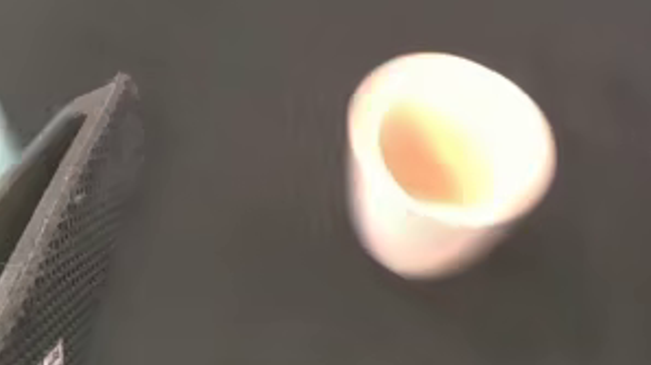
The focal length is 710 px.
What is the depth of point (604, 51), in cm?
47.0
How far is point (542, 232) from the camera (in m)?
0.40
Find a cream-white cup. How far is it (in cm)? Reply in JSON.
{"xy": [453, 156], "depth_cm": 36.8}
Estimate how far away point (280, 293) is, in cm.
36.4
